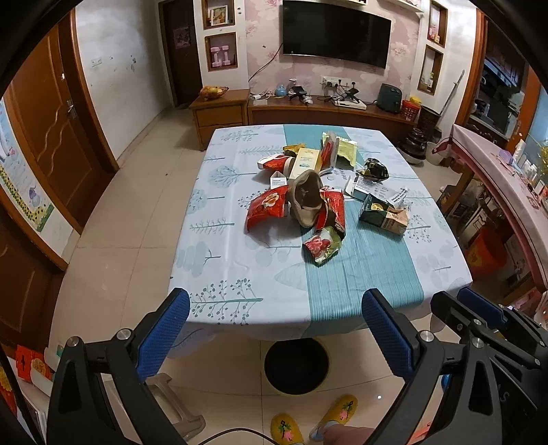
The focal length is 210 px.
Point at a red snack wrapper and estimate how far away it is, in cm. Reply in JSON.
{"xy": [332, 214], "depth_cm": 36.4}
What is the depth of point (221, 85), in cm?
163.6
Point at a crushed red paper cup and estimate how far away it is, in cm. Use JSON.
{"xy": [278, 163], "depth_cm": 47.3}
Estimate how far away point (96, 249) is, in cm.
114.7
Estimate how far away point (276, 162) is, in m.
0.48
